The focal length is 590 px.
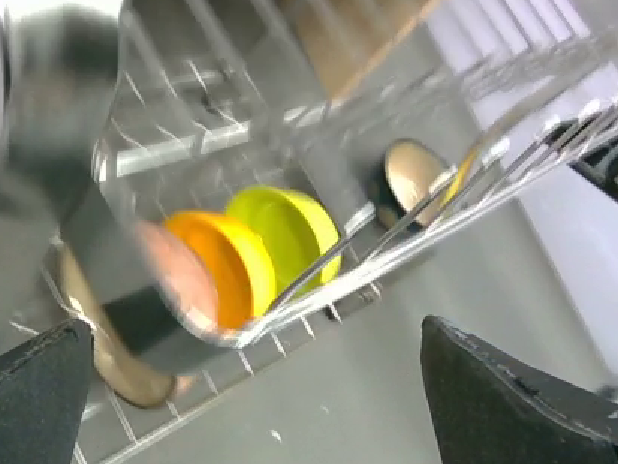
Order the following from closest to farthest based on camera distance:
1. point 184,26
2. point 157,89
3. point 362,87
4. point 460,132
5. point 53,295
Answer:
point 53,295
point 157,89
point 184,26
point 362,87
point 460,132

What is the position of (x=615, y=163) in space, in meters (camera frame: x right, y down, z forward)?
(0.247, -0.054, 0.500)

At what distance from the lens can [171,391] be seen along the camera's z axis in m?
0.382

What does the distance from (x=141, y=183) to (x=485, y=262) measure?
48.2cm

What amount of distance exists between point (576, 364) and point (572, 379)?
29 millimetres

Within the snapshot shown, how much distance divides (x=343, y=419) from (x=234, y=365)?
12.6cm

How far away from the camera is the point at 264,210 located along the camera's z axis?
1.588 ft

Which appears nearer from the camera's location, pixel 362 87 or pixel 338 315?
pixel 338 315

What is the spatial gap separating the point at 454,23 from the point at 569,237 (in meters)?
0.382

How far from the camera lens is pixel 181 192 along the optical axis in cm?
56.9

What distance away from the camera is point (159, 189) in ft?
1.820

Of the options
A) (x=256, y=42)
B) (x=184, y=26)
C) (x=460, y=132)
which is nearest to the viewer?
(x=184, y=26)

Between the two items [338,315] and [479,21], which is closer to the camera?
[338,315]

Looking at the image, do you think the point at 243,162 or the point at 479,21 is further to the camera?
the point at 479,21

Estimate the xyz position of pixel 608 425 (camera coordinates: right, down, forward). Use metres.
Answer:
(0.041, 0.027, 0.083)

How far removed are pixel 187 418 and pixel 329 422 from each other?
0.147 meters

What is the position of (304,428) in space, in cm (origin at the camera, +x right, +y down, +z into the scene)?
(-0.5, 18.2, 53.5)

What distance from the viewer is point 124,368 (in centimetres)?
39.6

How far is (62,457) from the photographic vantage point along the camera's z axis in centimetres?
12.1

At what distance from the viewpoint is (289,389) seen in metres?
0.544

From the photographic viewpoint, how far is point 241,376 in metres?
0.521

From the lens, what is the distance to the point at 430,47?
0.980 metres

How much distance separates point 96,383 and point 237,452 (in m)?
0.134
